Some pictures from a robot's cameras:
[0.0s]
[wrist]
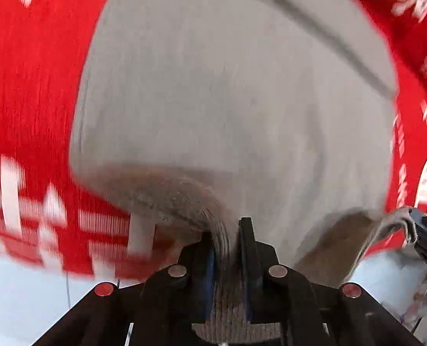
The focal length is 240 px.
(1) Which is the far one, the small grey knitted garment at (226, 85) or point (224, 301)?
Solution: The small grey knitted garment at (226, 85).
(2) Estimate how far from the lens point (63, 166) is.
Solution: 14.4 centimetres.
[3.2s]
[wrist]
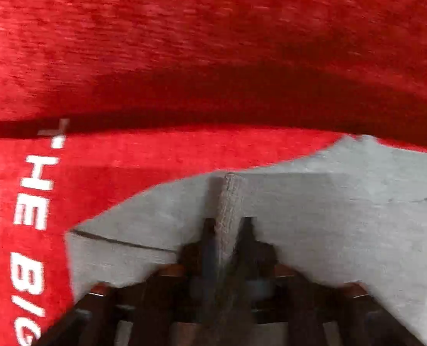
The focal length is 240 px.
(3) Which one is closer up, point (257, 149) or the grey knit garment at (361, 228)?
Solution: The grey knit garment at (361, 228).
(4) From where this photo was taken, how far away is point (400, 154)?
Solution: 16.0 centimetres.
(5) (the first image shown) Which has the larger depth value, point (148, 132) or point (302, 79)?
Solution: Point (302, 79).
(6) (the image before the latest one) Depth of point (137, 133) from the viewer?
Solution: 16.6 centimetres.
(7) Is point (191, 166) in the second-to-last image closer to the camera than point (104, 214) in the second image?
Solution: Nope.
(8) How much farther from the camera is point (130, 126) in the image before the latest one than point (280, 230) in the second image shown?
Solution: 2.9 centimetres.
